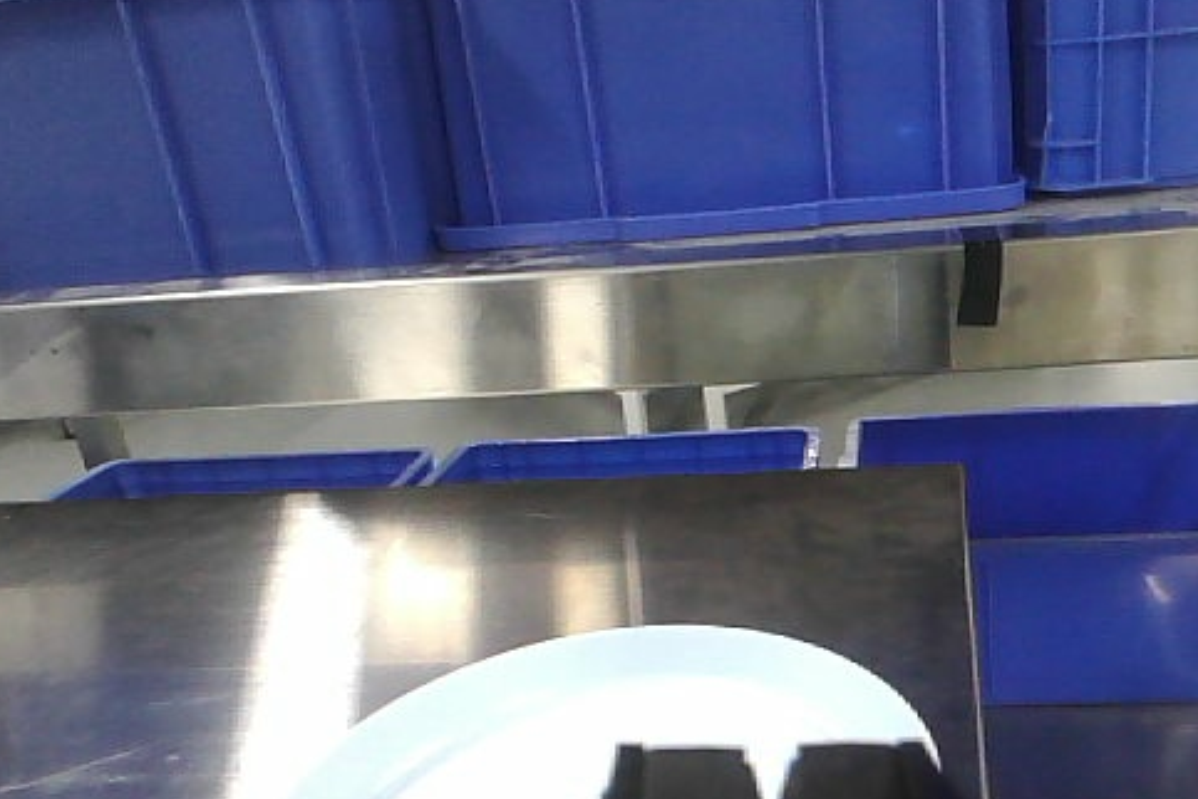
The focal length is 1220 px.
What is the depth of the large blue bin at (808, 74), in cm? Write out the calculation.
Actual span ≈ 32.4 cm
Edges: (444, 97), (1008, 62)
Apparent span = √((1008 - 444)² + (97 - 62)²) = 565 px
Distance from the camera = focal length · actual span / apparent span = 1220 · 32.4 / 565 = 70.0 cm
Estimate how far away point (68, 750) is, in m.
0.408
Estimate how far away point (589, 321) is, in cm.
55.7
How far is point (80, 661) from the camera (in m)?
0.471
